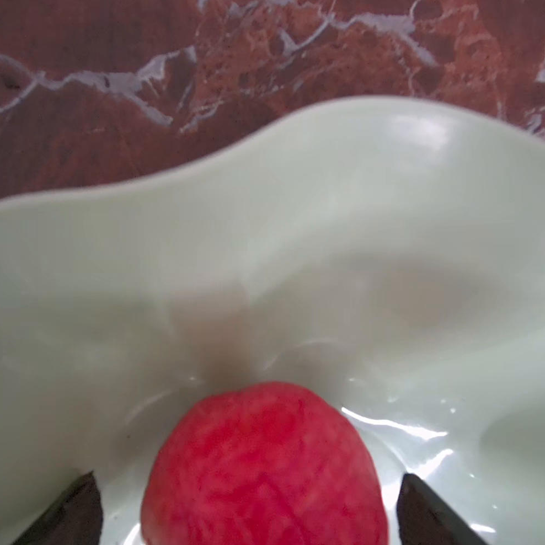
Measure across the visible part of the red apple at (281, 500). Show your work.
Physical size: about 5.0 cm
Endpoints: (144, 500), (381, 500)
Size in pixels = 381 - 144 = 237 px
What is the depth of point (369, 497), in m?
0.078
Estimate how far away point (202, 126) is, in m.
0.112
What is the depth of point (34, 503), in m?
0.083
